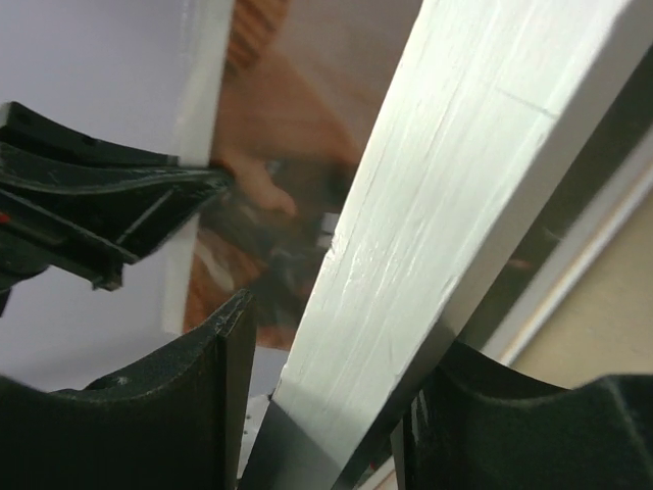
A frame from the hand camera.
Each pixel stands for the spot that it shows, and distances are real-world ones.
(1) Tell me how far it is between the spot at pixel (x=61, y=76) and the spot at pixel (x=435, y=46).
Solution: around 69.6 cm
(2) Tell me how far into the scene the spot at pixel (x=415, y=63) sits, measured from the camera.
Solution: around 6.5 cm
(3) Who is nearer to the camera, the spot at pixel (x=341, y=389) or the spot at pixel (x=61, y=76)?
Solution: the spot at pixel (x=341, y=389)
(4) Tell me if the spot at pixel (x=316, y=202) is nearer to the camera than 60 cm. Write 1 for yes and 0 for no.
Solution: 1
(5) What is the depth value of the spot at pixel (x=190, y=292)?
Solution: around 31.6 cm
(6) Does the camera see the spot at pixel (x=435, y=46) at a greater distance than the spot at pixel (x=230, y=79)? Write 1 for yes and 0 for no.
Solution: 0
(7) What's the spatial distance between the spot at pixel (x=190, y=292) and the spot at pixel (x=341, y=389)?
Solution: around 25.0 cm
